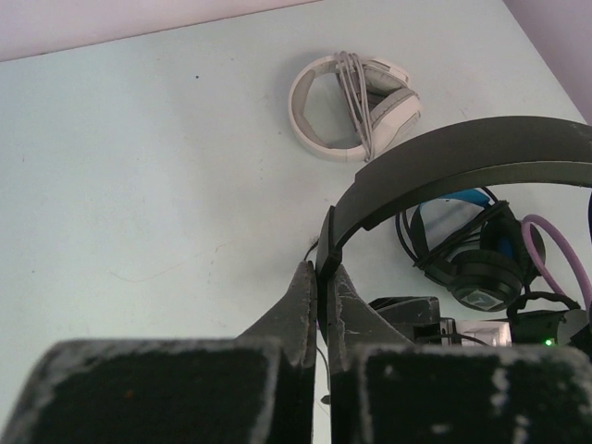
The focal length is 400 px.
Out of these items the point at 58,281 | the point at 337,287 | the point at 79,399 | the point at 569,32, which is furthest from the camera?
the point at 569,32

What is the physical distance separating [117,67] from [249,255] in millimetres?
375

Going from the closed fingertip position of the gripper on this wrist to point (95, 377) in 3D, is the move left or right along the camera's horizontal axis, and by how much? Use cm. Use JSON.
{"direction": "left", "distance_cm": 2.7}

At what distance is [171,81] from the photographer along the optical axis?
65.7 centimetres

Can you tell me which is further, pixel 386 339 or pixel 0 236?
pixel 0 236

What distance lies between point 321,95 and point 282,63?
3.56 inches

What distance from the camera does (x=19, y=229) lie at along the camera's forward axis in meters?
0.556

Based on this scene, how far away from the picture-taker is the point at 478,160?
0.317 feet

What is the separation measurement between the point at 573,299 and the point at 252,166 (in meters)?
0.551

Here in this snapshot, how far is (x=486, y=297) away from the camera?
520mm

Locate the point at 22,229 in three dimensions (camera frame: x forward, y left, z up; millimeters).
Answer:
(556, 361, -10)

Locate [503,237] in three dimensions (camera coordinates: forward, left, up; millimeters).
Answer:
(548, -300, -22)

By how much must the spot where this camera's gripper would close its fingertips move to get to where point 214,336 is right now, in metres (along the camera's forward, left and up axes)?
(0.385, 0.117, -0.132)

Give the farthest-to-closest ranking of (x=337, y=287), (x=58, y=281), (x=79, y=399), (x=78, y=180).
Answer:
(x=78, y=180) > (x=58, y=281) > (x=337, y=287) > (x=79, y=399)

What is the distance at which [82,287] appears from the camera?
53.9 centimetres

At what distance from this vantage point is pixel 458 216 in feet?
2.063

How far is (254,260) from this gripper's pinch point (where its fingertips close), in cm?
43.1

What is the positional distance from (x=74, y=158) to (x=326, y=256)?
583 mm

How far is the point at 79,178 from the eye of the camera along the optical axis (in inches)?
23.13

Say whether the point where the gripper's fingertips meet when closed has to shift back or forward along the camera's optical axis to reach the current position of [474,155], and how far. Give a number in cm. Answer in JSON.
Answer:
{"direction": "back", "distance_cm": 5.1}

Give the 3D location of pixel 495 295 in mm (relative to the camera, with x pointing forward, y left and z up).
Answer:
(508, -266, -98)

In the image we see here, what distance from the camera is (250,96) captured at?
66.4 cm

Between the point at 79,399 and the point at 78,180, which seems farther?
the point at 78,180

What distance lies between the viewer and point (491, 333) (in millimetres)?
357

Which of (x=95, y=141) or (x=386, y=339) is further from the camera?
(x=95, y=141)

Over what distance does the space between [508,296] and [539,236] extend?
0.563 ft

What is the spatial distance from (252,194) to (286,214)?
0.059 m
